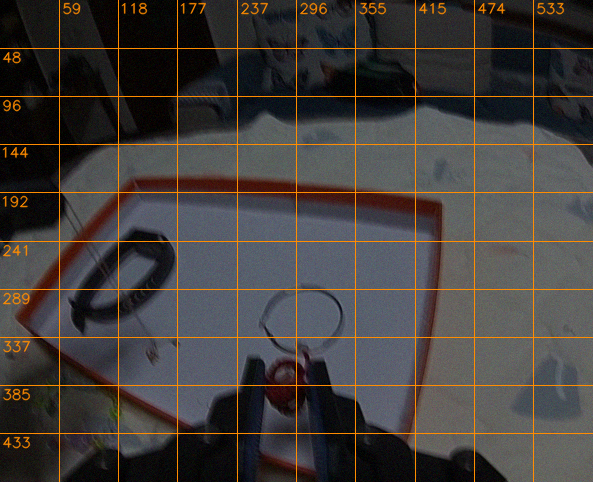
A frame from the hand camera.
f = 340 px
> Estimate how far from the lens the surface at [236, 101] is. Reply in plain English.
Maybe 143 centimeters.
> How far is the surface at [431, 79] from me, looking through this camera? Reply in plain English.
143 centimeters or so.
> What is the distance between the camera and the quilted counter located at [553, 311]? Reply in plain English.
That's 17 centimeters.
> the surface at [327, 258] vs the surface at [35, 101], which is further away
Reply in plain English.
The surface at [35, 101] is more distant.
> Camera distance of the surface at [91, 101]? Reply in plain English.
About 225 centimeters from the camera.
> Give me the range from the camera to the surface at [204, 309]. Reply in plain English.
Close to 22 centimeters.
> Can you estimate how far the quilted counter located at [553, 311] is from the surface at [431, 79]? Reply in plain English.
Straight line: 161 centimeters.
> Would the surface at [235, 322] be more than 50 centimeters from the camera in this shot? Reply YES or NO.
NO
